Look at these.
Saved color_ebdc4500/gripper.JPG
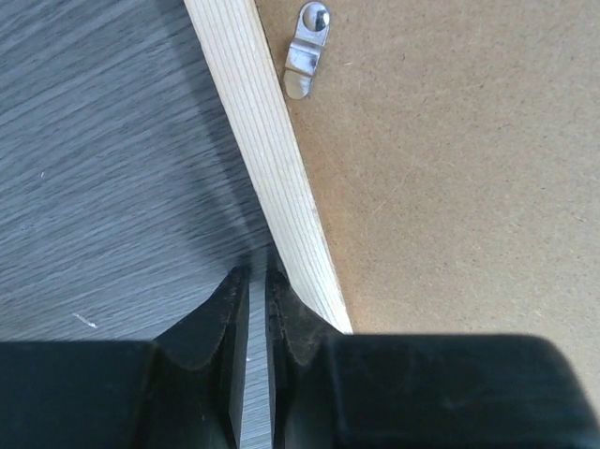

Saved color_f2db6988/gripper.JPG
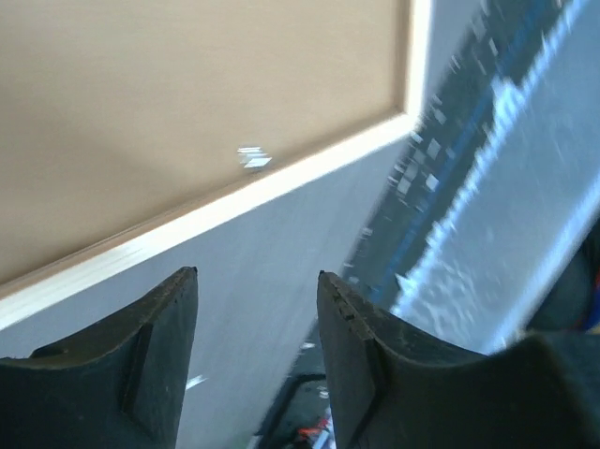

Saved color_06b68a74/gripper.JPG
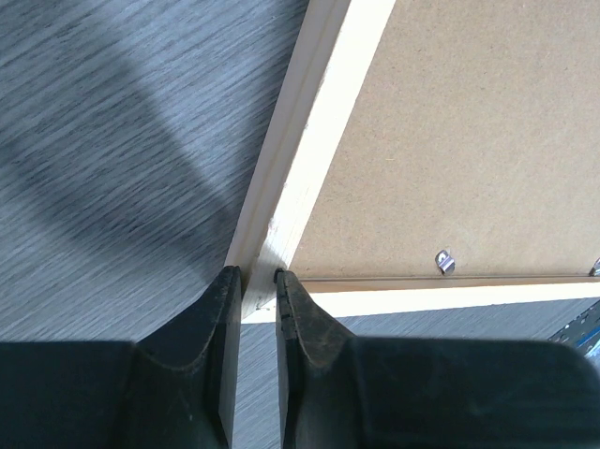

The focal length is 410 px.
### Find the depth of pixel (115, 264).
about 13.4 centimetres

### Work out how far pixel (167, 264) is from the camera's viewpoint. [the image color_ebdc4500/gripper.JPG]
about 14.3 centimetres

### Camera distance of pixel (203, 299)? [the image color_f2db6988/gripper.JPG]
about 25.6 centimetres

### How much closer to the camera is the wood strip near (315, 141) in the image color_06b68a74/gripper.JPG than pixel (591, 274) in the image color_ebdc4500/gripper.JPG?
3.3 centimetres

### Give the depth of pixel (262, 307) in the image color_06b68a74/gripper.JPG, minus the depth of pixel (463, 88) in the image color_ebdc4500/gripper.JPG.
3.4 centimetres

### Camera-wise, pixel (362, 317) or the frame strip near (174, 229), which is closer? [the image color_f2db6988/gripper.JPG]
pixel (362, 317)

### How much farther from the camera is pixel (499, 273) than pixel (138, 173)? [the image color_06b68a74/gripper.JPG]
about 13.4 centimetres

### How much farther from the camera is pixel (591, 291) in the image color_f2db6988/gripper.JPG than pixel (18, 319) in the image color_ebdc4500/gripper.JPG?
69.7 centimetres

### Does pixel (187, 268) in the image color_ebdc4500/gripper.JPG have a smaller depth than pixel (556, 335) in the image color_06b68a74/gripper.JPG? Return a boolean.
true

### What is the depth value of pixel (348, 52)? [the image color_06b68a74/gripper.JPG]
about 11.7 centimetres

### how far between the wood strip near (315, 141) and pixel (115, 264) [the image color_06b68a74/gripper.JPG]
about 7.9 centimetres

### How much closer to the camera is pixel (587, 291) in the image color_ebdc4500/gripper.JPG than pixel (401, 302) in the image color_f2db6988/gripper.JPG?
26.0 centimetres

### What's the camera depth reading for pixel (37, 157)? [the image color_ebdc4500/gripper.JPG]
about 11.8 centimetres

